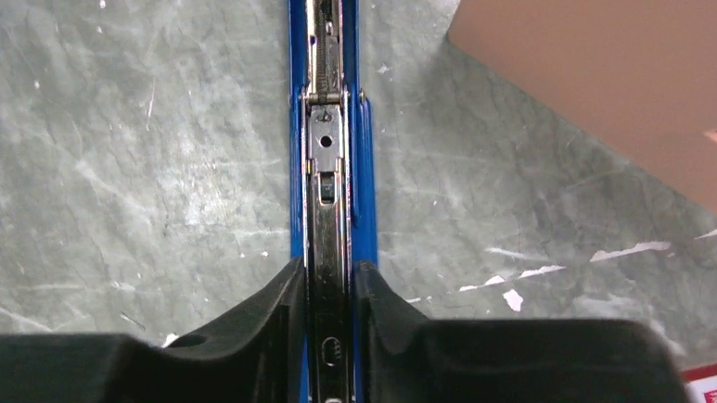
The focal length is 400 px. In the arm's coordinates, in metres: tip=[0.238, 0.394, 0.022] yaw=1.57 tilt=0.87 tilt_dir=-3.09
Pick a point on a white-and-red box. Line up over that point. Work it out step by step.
White-and-red box: pixel (710, 379)
Where the gripper would land: (333, 268)
Gap right in the image ≈ 0.139 m
Gap up in the image ≈ -0.041 m
Image right, in the arm's axes = (cos(yaw), sin(yaw)) = (cos(1.57), sin(1.57)) = (0.001, 1.000)
Image up, in the arm's axes = (-sin(yaw), cos(yaw)) = (-1.000, 0.001)
Move = gap right × image right + gap up × image up = 0.139 × (0.001, 1.000) + (-0.041) × (-1.000, 0.001) = (0.041, 0.139) m
Goal = tip + move = (0.238, 0.394) + (0.041, 0.139) = (0.279, 0.533) m
Length of the move = √(0.041² + 0.139²) = 0.145 m
Lined up before the move (within 0.02 m)? 0.145 ≥ 0.02, so no
